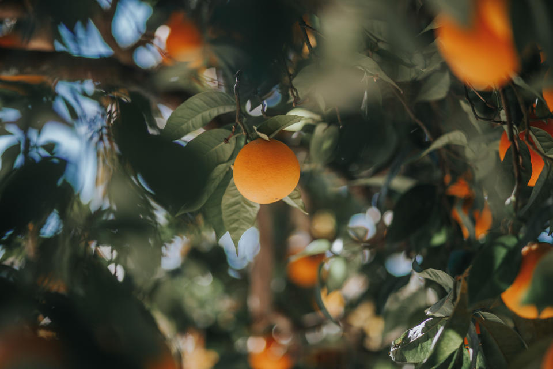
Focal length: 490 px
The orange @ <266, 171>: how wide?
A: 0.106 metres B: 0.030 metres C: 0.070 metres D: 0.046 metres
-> C
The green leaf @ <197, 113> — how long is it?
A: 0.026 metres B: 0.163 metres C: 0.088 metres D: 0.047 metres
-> C
